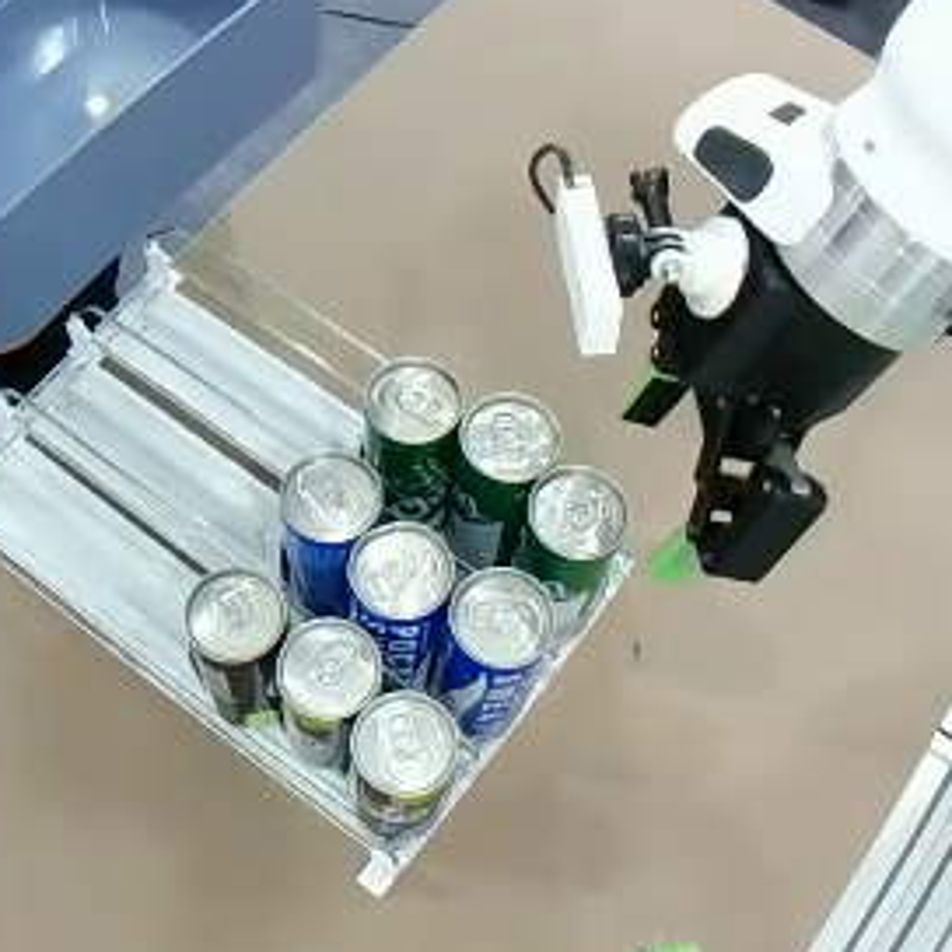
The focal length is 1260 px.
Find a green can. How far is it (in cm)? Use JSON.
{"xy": [414, 404], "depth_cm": 64.2}
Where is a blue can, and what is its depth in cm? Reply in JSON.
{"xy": [502, 614], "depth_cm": 59.8}
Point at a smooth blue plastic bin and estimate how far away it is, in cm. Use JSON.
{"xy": [82, 26], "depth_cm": 67.2}
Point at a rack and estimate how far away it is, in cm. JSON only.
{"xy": [120, 481], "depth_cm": 78.5}
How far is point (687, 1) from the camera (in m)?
0.942
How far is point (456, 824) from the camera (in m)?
0.704
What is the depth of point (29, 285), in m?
0.566
